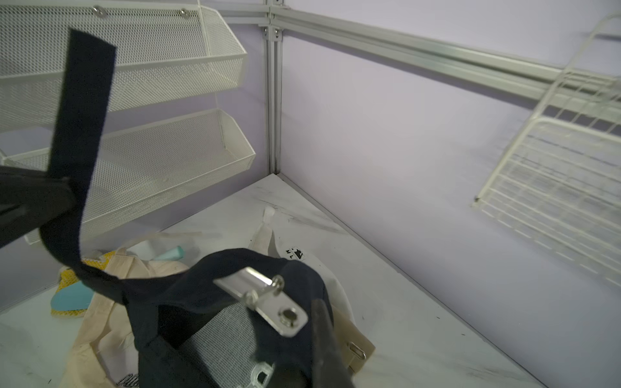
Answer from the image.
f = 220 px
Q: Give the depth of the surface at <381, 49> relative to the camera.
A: Roughly 0.343 m.
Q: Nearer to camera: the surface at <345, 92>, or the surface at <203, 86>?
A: Closer: the surface at <203, 86>
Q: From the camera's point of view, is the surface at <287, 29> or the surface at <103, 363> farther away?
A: That would be the surface at <287, 29>.
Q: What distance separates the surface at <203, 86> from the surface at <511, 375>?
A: Best guess: 0.661 m.
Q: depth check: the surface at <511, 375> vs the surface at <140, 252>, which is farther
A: Probably the surface at <140, 252>.
